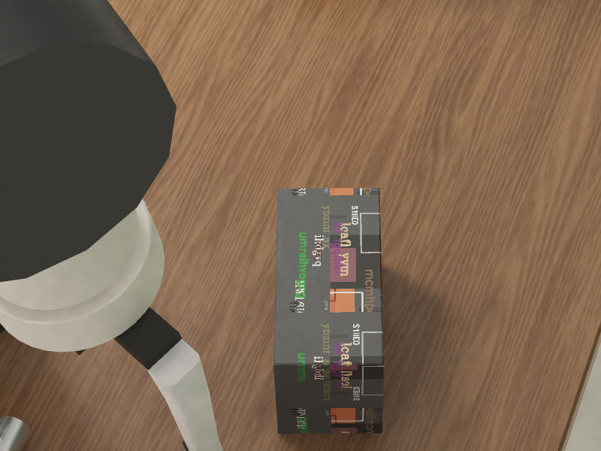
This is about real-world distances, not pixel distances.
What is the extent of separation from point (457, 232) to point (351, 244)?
119 mm

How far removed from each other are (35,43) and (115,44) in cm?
2.8

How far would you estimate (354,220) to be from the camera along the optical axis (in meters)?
1.027

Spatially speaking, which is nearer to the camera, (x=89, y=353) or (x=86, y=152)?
(x=86, y=152)

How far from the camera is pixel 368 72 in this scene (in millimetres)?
1200

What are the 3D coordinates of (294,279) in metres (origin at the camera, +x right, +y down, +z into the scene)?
(-0.003, 0.031, 1.002)

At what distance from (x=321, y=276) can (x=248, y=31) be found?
28.1 cm

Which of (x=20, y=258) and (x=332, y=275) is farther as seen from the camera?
(x=332, y=275)

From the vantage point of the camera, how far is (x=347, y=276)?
3.288 ft

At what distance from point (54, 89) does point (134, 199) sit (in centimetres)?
7.0

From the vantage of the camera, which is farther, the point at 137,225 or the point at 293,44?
the point at 293,44

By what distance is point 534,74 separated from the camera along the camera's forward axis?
119.5 cm

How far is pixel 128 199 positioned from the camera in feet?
1.958

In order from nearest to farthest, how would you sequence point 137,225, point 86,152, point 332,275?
point 86,152 < point 137,225 < point 332,275

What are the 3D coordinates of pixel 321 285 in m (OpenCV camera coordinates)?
(0.012, 0.034, 0.999)

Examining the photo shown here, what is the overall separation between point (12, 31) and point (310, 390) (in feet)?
1.607

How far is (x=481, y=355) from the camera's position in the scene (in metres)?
1.054

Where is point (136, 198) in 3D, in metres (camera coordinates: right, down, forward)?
(-0.056, -0.009, 0.599)

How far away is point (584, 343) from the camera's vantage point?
3.470ft

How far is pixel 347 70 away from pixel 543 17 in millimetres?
145

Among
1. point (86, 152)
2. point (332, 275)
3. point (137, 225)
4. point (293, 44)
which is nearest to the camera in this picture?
point (86, 152)

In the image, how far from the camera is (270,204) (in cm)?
113.0

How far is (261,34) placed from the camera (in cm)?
122.4
